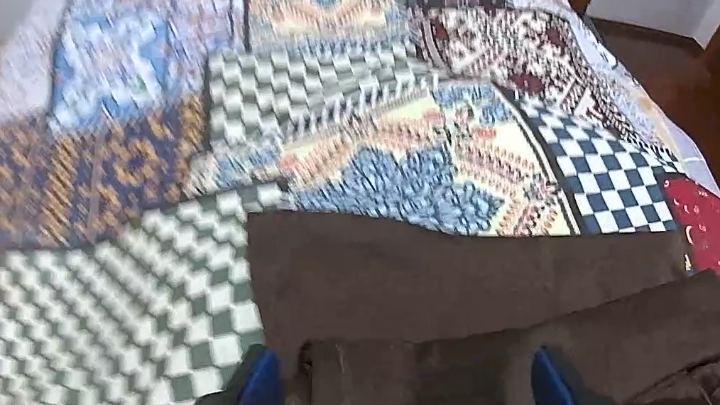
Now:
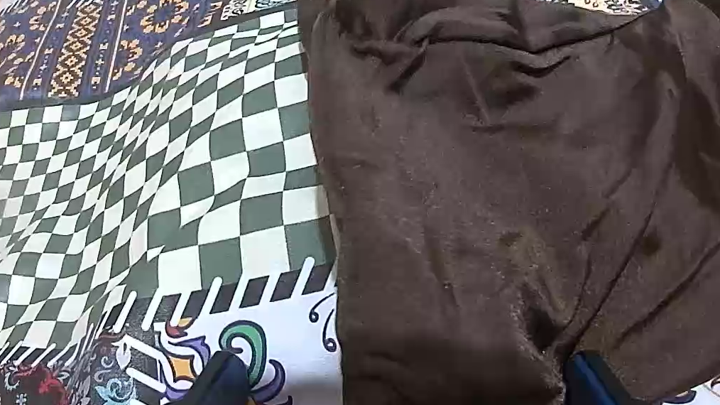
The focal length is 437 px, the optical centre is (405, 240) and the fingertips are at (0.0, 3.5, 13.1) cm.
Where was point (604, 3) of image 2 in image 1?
[521, 190]
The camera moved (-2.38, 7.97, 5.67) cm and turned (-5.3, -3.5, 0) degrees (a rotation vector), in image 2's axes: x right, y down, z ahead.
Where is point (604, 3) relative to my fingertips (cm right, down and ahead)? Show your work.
Same point in image 1: (521, 190)
Lens distortion: too large to triangulate
Estimated depth ~ 20.6 cm
Right of the camera ~ 11.5 cm
Down from the camera ~ -13.7 cm
From the fingertips = (right, down, depth) - fingertips = (11.5, -13.7, 20.6) - (0.0, 3.5, 13.1) = (11.5, -17.2, 7.5) cm
Would the fingertips close on that exact spot? no
